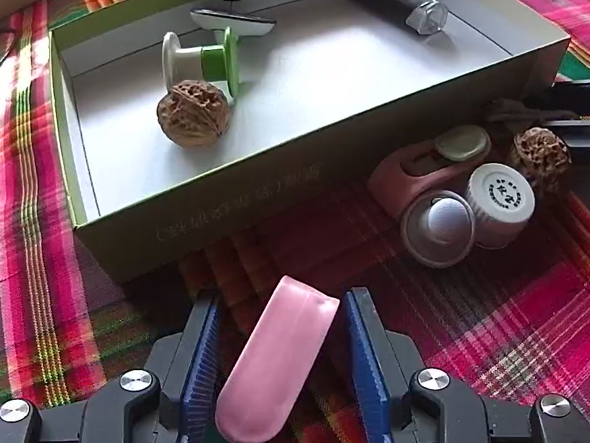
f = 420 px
Would cropping away the left half of the photo leave the walnut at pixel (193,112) in it?
1. yes
2. no
2
If a hook dragged the walnut horizontally until it lined up with the picture's centre, would it move right or left?
1. right
2. left
1
